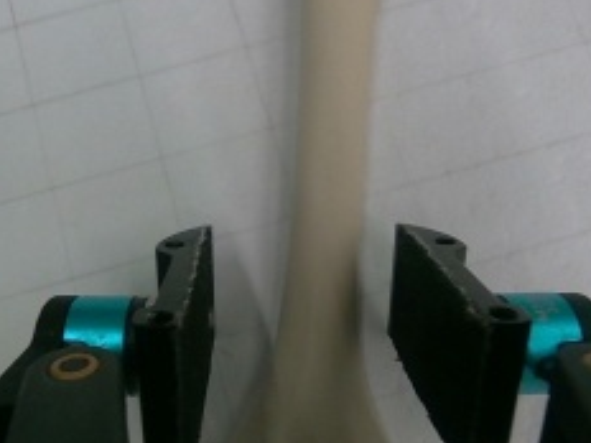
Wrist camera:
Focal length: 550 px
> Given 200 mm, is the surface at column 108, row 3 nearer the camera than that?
Yes.
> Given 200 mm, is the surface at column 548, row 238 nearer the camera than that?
Yes.
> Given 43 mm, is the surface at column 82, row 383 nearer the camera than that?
No.
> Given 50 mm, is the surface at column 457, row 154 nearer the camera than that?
No.
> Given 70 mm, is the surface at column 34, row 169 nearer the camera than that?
No.
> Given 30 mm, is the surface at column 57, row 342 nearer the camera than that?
No.
